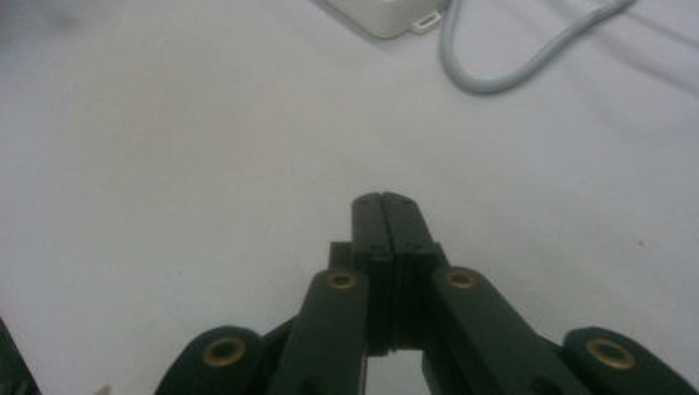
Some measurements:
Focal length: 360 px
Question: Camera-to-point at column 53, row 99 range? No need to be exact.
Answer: About 0.22 m.

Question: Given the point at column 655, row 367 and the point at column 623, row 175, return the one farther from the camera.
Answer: The point at column 623, row 175.

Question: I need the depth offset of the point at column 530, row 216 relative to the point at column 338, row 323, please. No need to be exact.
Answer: About 0.11 m.

